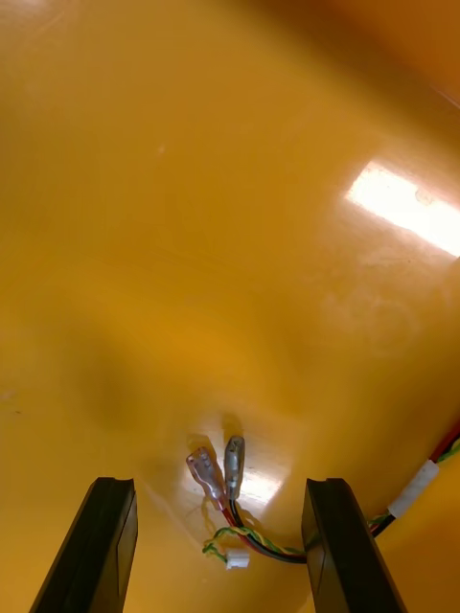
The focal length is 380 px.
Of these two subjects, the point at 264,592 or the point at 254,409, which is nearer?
the point at 254,409

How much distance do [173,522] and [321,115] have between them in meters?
0.134

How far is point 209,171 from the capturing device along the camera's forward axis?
9.3cm

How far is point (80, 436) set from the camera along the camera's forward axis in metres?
0.117

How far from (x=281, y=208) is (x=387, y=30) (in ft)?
0.144

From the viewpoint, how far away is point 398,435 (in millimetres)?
123

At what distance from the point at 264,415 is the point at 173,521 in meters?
0.052

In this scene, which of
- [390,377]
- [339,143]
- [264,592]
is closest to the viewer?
[339,143]

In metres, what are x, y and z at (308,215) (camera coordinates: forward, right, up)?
(0.098, 0.022, 0.023)

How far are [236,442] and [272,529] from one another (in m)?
0.042

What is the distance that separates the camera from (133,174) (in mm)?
92

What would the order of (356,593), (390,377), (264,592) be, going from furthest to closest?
(264,592), (390,377), (356,593)

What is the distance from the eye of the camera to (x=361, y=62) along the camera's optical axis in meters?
0.086

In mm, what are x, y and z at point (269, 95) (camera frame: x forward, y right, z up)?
(88, 11, 49)

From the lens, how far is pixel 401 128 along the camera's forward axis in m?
0.091

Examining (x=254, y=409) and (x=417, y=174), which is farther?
(x=254, y=409)

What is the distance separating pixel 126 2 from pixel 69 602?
12.1 cm

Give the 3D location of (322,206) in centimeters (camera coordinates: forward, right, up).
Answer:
(9.7, 2.6, 2.6)

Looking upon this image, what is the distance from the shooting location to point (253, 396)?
4.53 inches

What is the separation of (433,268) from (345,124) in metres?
0.046

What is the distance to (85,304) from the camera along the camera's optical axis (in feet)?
0.338

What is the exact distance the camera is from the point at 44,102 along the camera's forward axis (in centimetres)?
8.6

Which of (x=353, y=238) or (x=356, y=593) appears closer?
(x=356, y=593)
